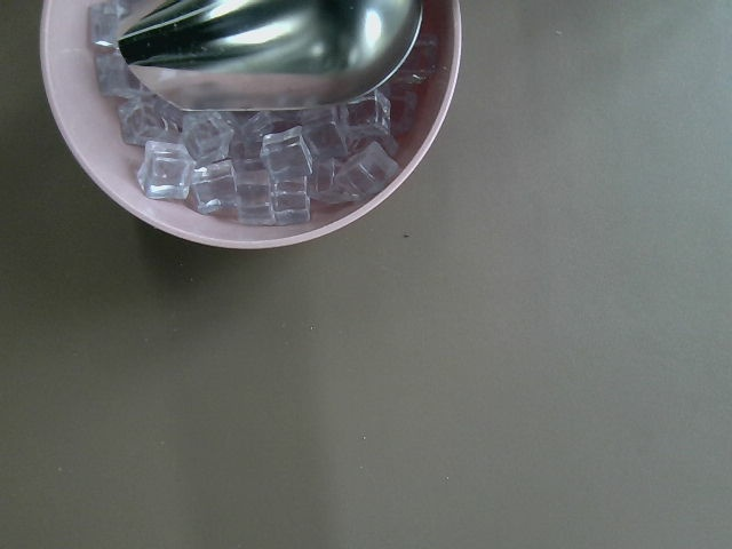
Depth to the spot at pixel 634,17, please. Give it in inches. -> 13.5 inches
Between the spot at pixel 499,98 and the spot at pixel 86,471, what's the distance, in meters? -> 0.363 meters
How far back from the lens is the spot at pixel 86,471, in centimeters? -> 34.5 centimeters
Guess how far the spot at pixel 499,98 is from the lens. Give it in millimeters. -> 343 millimeters
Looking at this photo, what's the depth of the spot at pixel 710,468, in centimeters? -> 33.9 centimeters
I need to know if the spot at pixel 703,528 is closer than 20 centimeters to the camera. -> No
